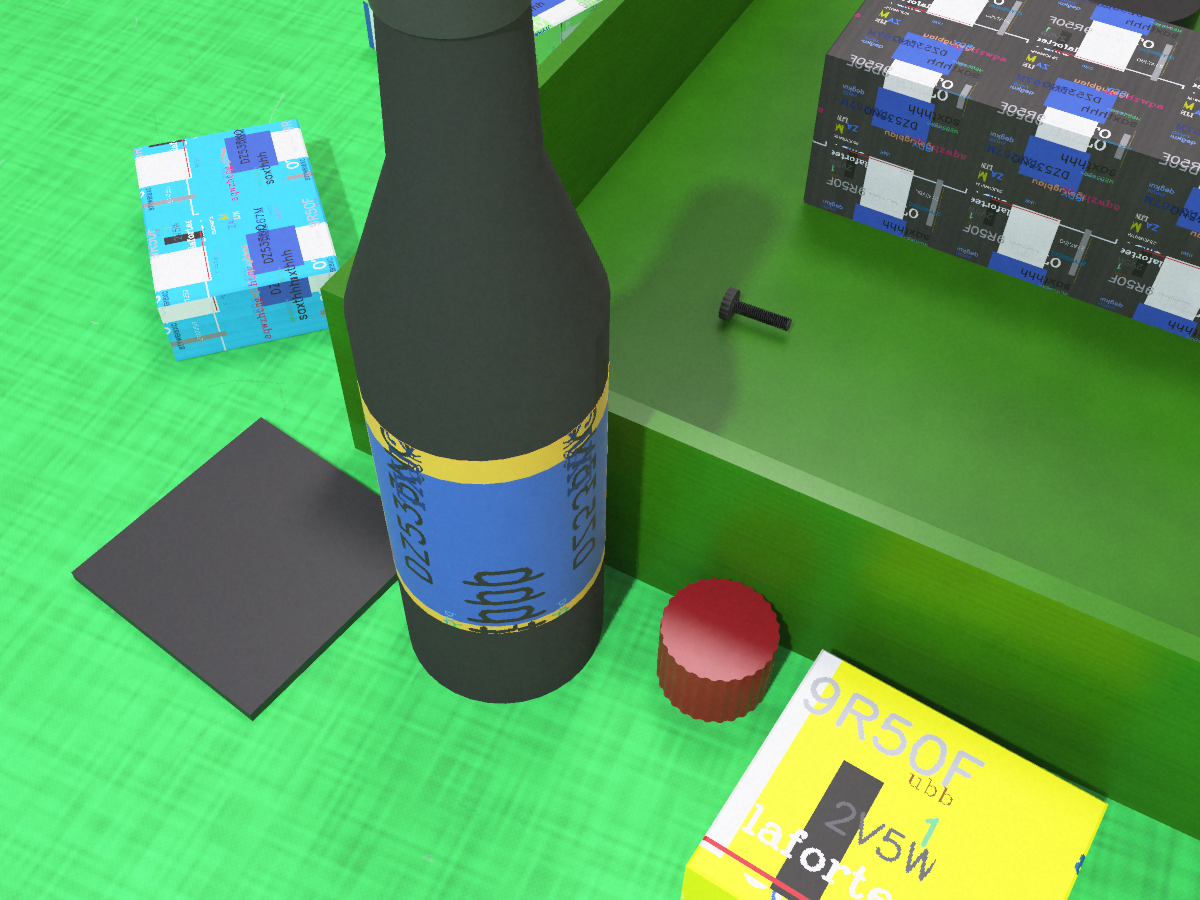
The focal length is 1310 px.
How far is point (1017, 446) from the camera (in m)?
0.442
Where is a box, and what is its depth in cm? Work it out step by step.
Position in the image: (235, 238)
Edge pixels: (149, 255), (326, 223)
Size in pixels = √((326 − 149)² + (255 − 223)²) = 180 px
Real size ≈ 6.3 cm
Distance = focal length × real size ÷ size in pixels = 1310 × 6.3 ÷ 180 = 45.9 cm
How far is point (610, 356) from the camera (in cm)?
46.7
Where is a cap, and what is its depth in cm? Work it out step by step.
Position in the image: (717, 649)
Edge pixels: (700, 718), (731, 581)
Size in pixels = √((731 − 700)² + (718 − 581)²) = 140 px
Real size ≈ 4.1 cm
Distance = focal length × real size ÷ size in pixels = 1310 × 4.1 ÷ 140 = 38.4 cm
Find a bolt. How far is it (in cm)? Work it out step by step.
Position in the image: (750, 311)
Edge pixels: (722, 301), (790, 324)
Size in pixels = √((790 − 722)² + (324 − 301)²) = 72 px
Real size ≈ 2.5 cm
Distance = focal length × real size ÷ size in pixels = 1310 × 2.5 ÷ 72 = 45.5 cm
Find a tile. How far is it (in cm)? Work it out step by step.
Position in the image: (249, 565)
Edge pixels: (161, 647), (341, 471)
Size in pixels = √((341 − 161)² + (647 − 471)²) = 252 px
Real size ≈ 8.0 cm
Distance = focal length × real size ÷ size in pixels = 1310 × 8.0 ÷ 252 = 41.6 cm
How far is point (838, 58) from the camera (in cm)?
46.2
